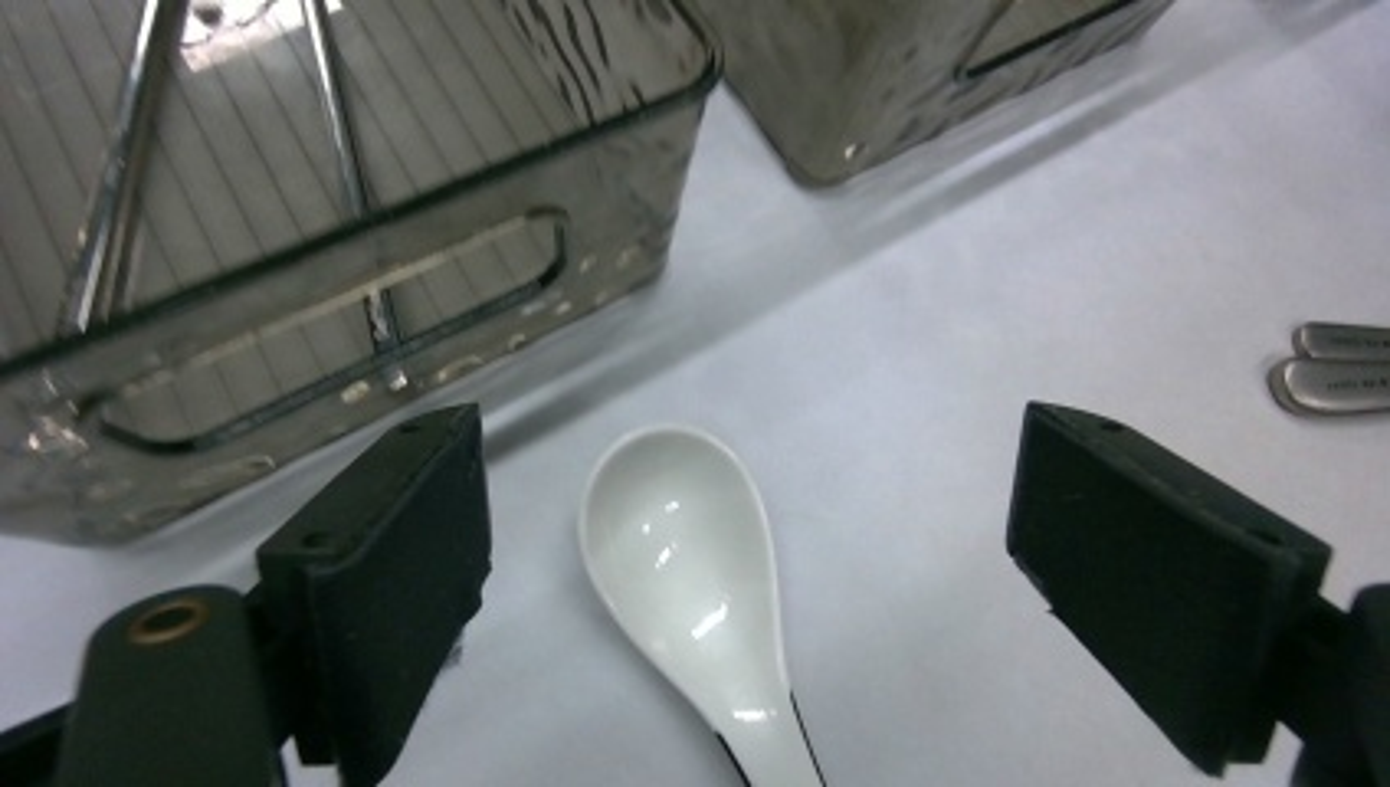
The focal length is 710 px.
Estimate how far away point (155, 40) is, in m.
0.194
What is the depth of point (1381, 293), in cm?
22.4
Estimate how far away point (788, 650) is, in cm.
16.9
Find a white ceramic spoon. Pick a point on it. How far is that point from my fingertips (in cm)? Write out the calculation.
Where the fingertips would meet: at (755, 441), depth ~ 11.4 cm
White ceramic spoon: at (673, 519), depth ~ 17.3 cm
Ahead = object depth - fingertip depth = 17.3 - 11.4 = 5.9 cm
Right of the fingertips ~ -1.5 cm
Down from the fingertips ~ 2.3 cm
Total distance = sqrt(ahead**2 + right**2 + down**2) = sqrt(5.9**2 + (-1.5)**2 + 2.3**2) = 6.5 cm
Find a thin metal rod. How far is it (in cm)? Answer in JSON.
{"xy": [99, 283], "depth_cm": 17.2}
